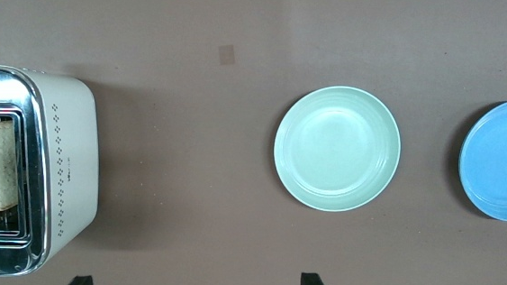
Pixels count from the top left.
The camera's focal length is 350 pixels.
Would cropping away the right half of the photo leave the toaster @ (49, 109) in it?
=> yes
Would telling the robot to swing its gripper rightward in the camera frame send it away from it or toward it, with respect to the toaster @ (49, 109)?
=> away from it
